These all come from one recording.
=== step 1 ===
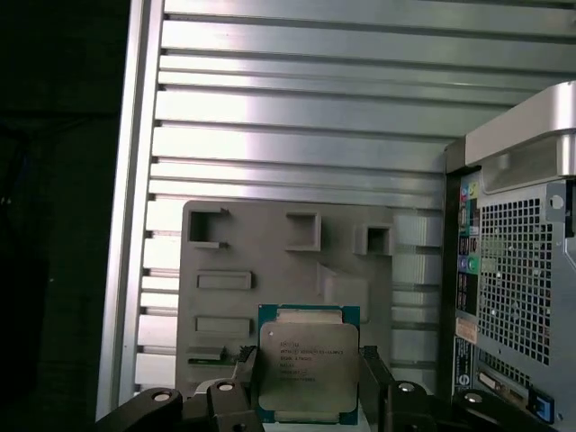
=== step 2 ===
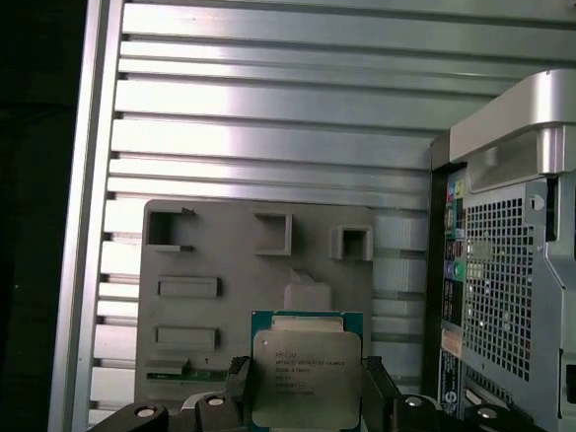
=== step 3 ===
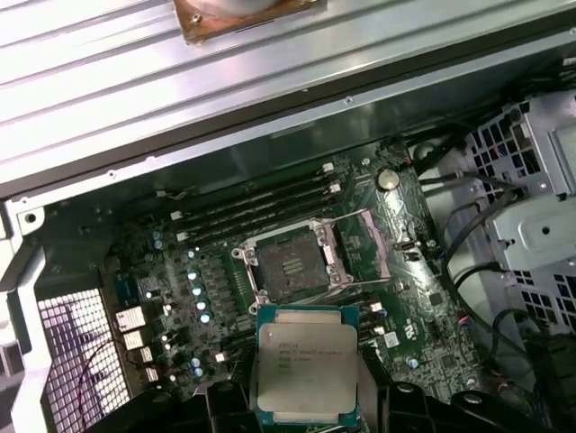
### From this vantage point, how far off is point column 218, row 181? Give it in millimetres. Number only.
331

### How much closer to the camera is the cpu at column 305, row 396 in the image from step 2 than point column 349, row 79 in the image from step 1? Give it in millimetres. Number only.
232

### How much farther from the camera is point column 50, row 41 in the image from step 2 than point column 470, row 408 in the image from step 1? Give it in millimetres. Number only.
1105

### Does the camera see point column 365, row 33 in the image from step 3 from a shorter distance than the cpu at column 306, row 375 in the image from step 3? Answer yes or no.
no

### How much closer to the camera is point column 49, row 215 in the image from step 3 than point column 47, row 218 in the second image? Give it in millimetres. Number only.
991

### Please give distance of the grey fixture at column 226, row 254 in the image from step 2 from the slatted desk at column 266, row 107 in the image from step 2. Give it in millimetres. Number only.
148

